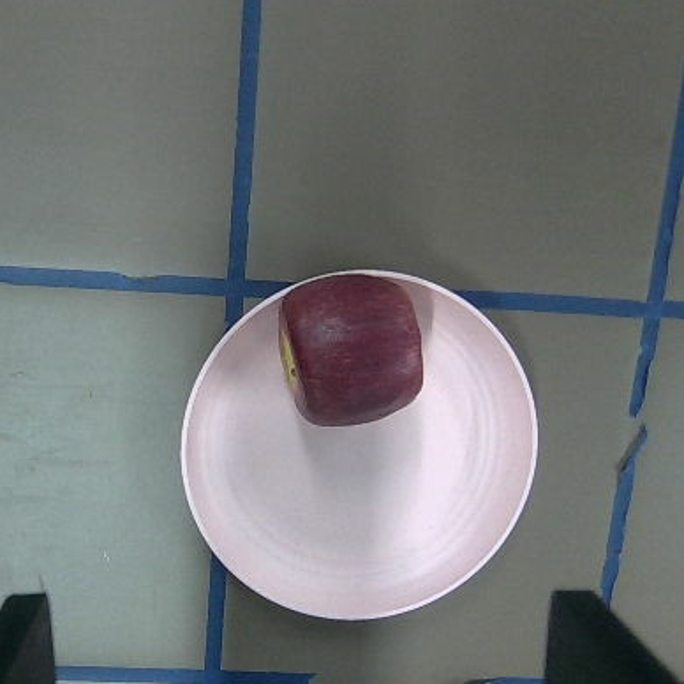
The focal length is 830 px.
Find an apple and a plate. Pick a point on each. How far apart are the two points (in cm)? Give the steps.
Apple: at (351, 355), depth: about 38.9 cm
Plate: at (362, 520), depth: about 48.7 cm
Difference in the image plane: about 9.3 cm
Depth difference = 48.7 - 38.9 = 9.8 cm
Total distance = sqrt(difference in the image plane^2 + depth difference^2) = sqrt(9.3^2 + 9.8^2) = 13.5 cm
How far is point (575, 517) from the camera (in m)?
0.497
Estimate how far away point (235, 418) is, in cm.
46.7
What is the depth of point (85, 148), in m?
0.442
